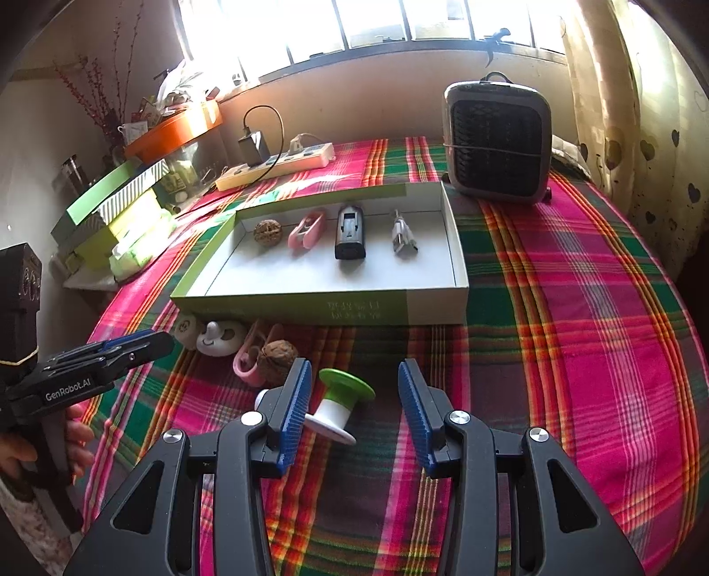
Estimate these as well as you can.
Edge to edge, how wide is the black case? In m, please. Digits only. Answer: 0.025
Quick one: the plaid cloth or the walnut, which is farther out from the camera? Answer: walnut
Depth estimate for the box, please. In m, please. Digits only. Answer: 0.175
Pick the nearer of the pink clip and the usb plug. Answer: usb plug
For this image, determine the depth of the black case. In m, please. Digits only. Answer: 0.236
